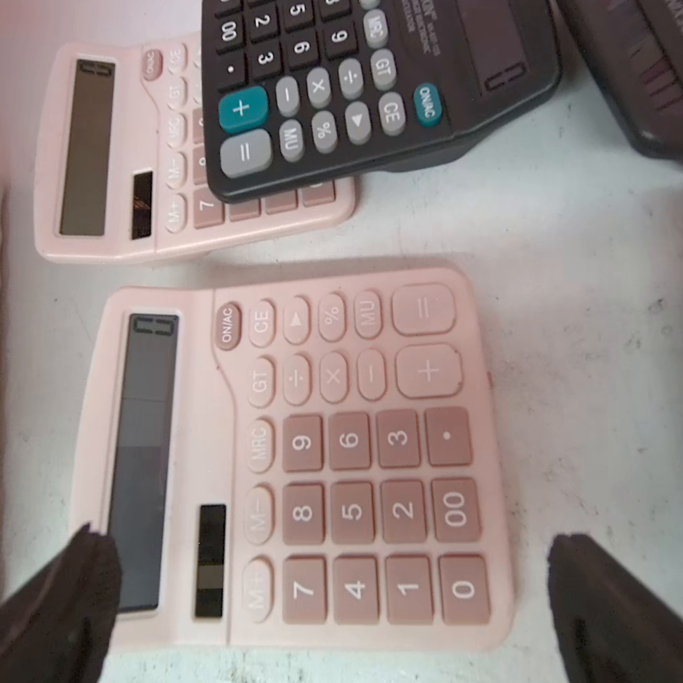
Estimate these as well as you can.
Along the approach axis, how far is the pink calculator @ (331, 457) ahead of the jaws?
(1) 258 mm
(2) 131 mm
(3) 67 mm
3
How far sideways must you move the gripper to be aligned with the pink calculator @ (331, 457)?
5 mm left
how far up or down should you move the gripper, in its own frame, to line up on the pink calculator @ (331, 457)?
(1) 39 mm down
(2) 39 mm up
1
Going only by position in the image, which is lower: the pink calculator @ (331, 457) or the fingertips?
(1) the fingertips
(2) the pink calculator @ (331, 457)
1
